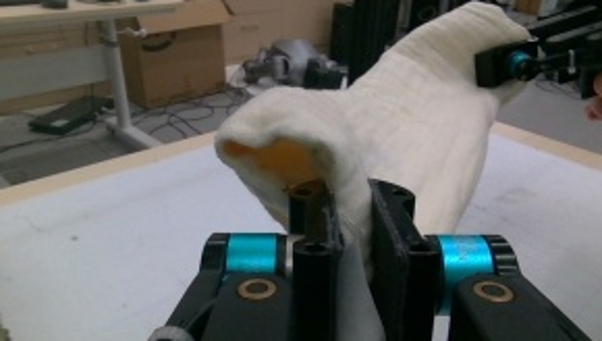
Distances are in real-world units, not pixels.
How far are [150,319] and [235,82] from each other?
2.690 meters

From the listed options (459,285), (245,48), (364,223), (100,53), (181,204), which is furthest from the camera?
(245,48)

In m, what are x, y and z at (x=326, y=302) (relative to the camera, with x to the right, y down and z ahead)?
(0.005, 0.024, 0.079)

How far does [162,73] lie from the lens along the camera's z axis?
2.472 meters

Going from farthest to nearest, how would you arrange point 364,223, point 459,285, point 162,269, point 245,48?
point 245,48, point 162,269, point 364,223, point 459,285

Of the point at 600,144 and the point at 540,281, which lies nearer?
the point at 540,281

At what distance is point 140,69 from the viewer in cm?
238.7

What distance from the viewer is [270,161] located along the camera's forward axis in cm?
13.2

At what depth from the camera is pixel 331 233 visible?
8.6cm

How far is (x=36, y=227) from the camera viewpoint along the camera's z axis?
387 mm

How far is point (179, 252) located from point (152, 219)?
0.192 ft

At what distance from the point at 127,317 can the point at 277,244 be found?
25.7 cm

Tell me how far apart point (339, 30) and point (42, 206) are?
3.157 meters

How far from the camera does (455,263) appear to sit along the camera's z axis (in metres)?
0.081

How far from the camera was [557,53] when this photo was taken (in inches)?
11.23

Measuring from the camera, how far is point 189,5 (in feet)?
7.915

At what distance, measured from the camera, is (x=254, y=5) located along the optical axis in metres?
3.153

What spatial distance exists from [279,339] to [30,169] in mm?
2088

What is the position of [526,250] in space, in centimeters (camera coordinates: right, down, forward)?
(19.4, 6.9, 38.2)

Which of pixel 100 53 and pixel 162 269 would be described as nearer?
pixel 162 269

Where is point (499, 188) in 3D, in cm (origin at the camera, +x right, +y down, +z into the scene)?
(21.2, 1.9, 48.1)

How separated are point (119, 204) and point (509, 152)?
45.7 cm

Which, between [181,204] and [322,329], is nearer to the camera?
[322,329]
